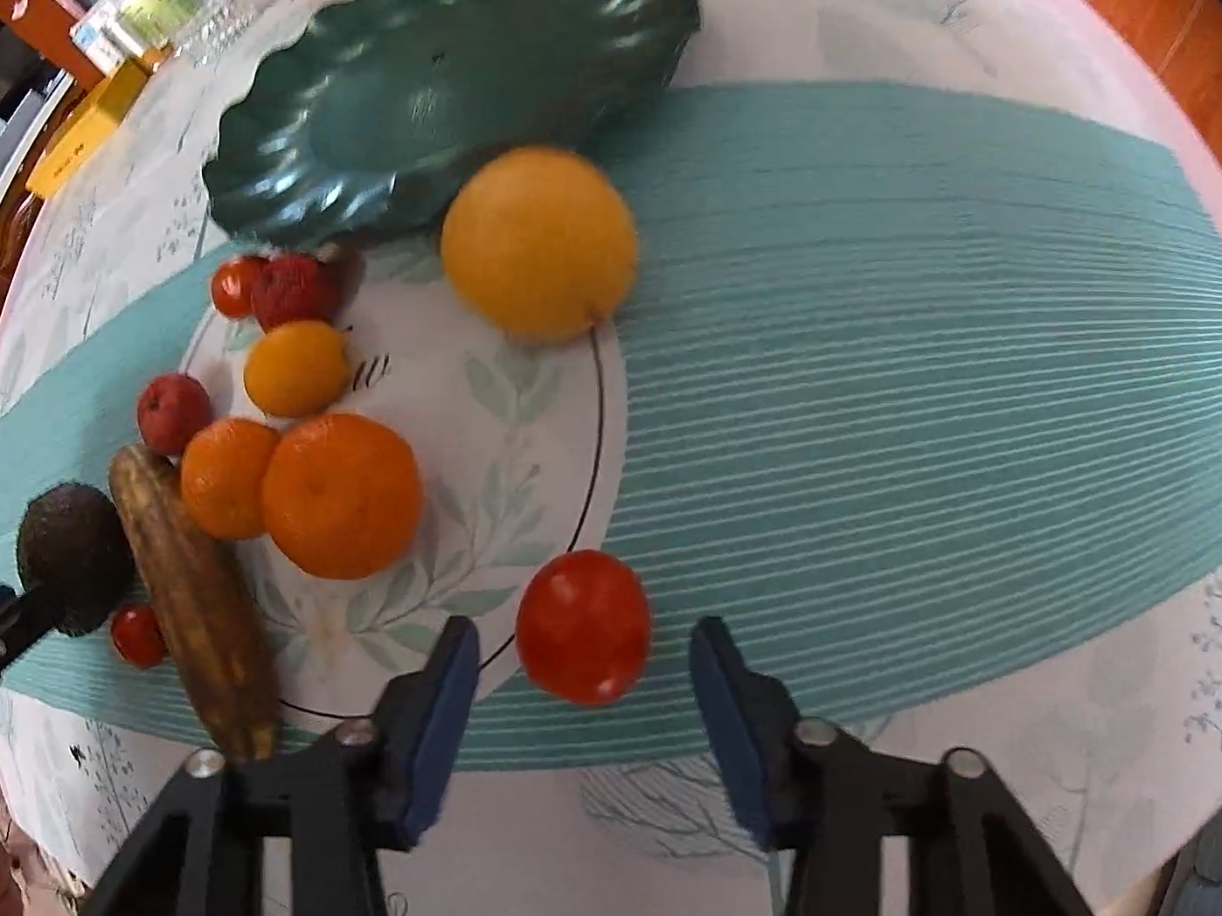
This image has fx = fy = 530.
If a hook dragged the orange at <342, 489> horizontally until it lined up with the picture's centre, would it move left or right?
right
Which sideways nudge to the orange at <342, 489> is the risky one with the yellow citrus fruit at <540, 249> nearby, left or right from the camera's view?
right
